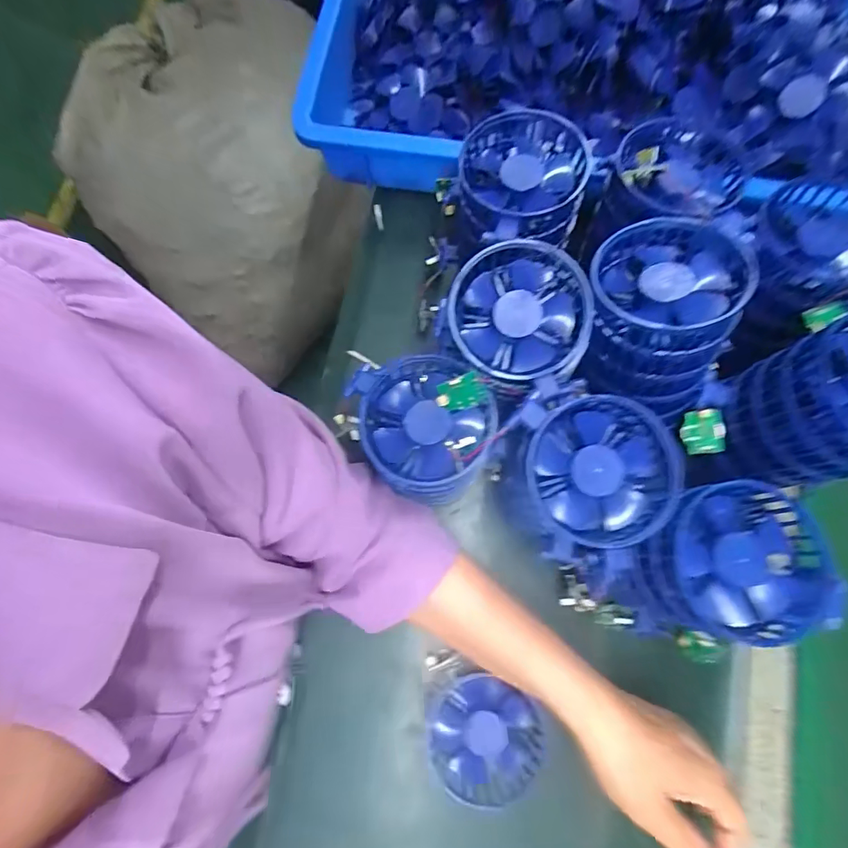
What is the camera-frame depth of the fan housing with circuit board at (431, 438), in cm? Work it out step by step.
Edges: (347, 421), (499, 422)
True size parallel to the image plane ≈ 10.9 cm
Size in the image = √((499 - 347)² + (422 - 421)²) = 152 px
Focal length ≈ 480 px
Depth = focal length × true size / size in the image = 480 × 10.9 / 152 = 34.4 cm
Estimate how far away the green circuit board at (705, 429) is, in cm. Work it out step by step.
Edges: (678, 432), (726, 432)
True size parallel to the image plane ≈ 3.5 cm
Size in the image = 726 - 678 = 48 px
Depth = focal length × true size / size in the image = 480 × 3.5 / 48 = 35.0 cm
